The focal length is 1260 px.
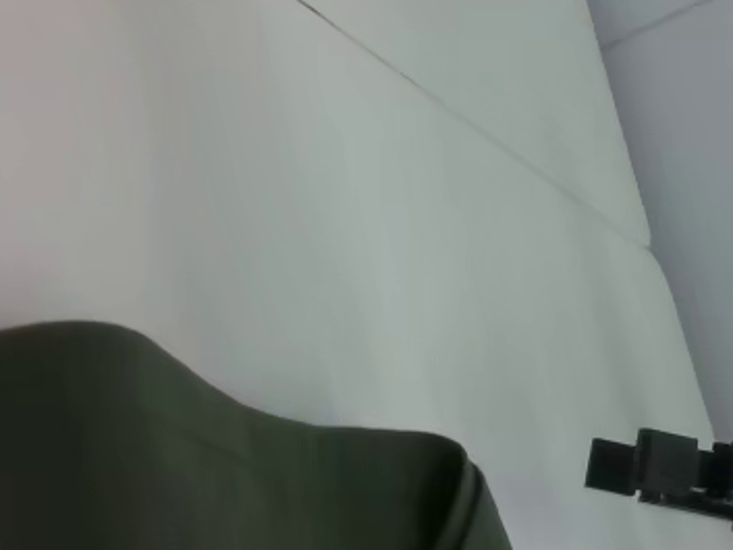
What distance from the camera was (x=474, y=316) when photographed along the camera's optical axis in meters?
0.566

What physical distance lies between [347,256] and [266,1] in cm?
10.4

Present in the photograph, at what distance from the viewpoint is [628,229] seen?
867 mm

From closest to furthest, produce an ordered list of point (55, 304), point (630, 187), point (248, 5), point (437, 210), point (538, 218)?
1. point (55, 304)
2. point (248, 5)
3. point (437, 210)
4. point (538, 218)
5. point (630, 187)

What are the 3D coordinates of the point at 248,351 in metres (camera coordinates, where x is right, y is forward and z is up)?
(-0.037, 0.393, -0.024)

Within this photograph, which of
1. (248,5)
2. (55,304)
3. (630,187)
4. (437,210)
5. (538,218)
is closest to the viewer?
(55,304)

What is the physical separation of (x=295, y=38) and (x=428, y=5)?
0.174 metres

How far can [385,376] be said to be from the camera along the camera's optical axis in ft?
1.533

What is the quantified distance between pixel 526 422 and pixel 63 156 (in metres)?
0.292

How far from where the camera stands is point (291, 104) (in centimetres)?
48.0

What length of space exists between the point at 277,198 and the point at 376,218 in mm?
75

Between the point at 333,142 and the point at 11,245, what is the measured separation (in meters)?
0.201

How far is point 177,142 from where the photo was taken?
0.402 meters

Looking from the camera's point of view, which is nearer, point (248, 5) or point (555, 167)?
point (248, 5)

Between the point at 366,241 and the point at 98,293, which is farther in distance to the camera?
the point at 366,241

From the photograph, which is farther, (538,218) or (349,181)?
(538,218)

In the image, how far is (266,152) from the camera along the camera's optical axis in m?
0.450

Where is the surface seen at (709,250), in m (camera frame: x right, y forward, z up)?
(0.252, 0.919, 0.019)

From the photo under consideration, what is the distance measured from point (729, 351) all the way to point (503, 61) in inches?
11.79

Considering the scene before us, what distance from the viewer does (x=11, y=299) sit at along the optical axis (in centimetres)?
31.3

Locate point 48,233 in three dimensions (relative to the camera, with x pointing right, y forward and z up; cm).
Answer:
(-8.2, 33.4, 1.1)

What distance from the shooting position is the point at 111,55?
0.389m

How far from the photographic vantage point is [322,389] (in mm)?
425
